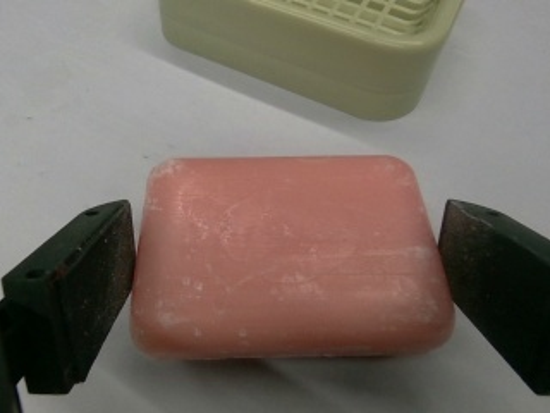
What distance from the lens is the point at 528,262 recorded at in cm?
7.0

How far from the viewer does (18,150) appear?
0.14m

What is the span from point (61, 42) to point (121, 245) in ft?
0.45

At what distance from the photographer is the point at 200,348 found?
0.07 metres

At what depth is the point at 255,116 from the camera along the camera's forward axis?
15.1 centimetres

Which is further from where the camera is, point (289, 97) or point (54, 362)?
point (289, 97)

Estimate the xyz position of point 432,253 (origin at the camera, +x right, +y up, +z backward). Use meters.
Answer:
(0.034, -0.010, -0.083)

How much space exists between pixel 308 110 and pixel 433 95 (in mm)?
55

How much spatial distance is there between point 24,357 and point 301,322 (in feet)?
0.16

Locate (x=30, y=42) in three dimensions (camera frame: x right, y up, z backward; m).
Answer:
(-0.114, 0.076, -0.166)

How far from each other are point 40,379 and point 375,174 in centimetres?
8.0

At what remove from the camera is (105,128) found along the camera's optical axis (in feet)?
0.47

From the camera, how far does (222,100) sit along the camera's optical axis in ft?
0.51

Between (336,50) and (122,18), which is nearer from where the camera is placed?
(336,50)

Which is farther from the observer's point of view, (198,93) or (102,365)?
(198,93)

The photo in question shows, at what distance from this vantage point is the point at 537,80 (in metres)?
0.17

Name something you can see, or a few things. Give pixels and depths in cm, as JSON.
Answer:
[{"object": "pink soap bar", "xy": [289, 253], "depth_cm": 8.0}, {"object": "soap dish", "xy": [320, 47], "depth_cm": 13.7}]

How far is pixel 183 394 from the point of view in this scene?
101mm
